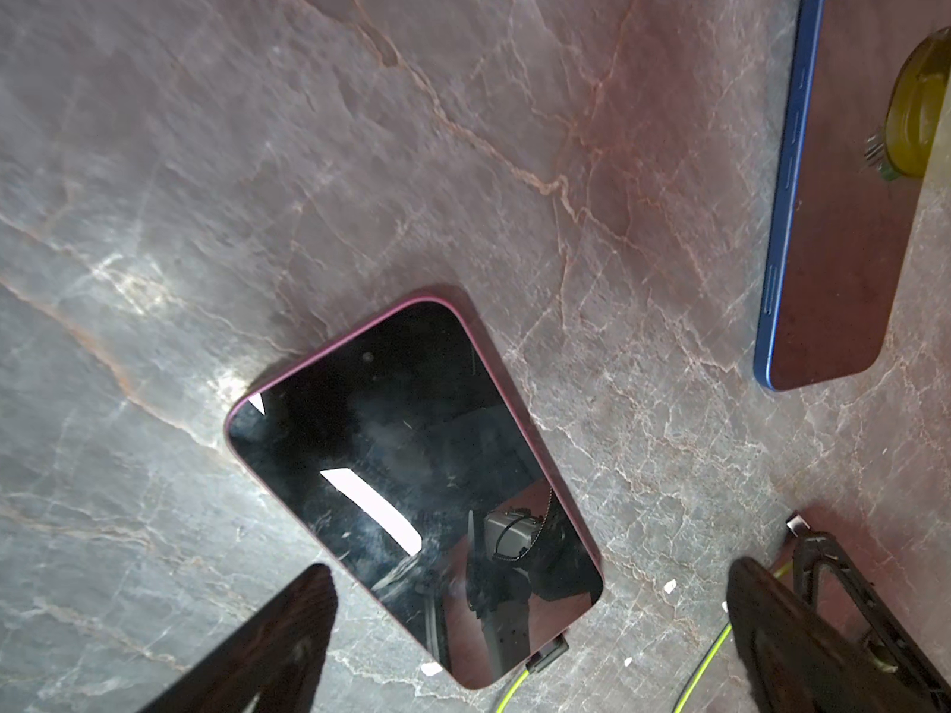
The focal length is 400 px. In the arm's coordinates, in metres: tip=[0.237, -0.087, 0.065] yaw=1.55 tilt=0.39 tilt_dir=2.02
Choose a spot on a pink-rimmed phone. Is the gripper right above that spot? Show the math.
Pink-rimmed phone: pixel (411, 469)
Spot straight below the gripper: (485, 469)
Gap right in the picture: about -0.025 m
Gap up in the picture: about 0.004 m
Picture right, in the arm's axes = (cos(yaw), sin(yaw)) = (cos(1.55), sin(1.55)) = (0.021, 1.000)
Picture up, in the arm's axes = (-sin(yaw), cos(yaw)) = (-1.000, 0.021)
Move = gap right * picture right + gap up * picture up = -0.025 * (0.021, 1.000) + 0.004 * (-1.000, 0.021) = (-0.005, -0.025) m
Goal = tip + move = (0.237, -0.087) + (-0.005, -0.025) = (0.232, -0.112) m
Length of the move = sqrt((-0.005)^2 + (-0.025)^2) = 0.025 m
Lined up (within 0.02 m)? 0.025 >= 0.02, so no
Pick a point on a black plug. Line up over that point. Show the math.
Black plug: pixel (547, 655)
Spot straight below the gripper: (485, 469)
Gap right in the picture: about 0.024 m
Gap up in the picture: about -0.096 m
Picture right, in the arm's axes = (cos(yaw), sin(yaw)) = (cos(1.55), sin(1.55)) = (0.021, 1.000)
Picture up, in the arm's axes = (-sin(yaw), cos(yaw)) = (-1.000, 0.021)
Move = gap right * picture right + gap up * picture up = 0.024 * (0.021, 1.000) + (-0.096) * (-1.000, 0.021) = (0.097, 0.022) m
Goal = tip + move = (0.237, -0.087) + (0.097, 0.022) = (0.334, -0.065) m
Length of the move = sqrt(0.097^2 + 0.022^2) = 0.099 m
Already lined up (within 0.02 m)? 0.099 >= 0.02, so no
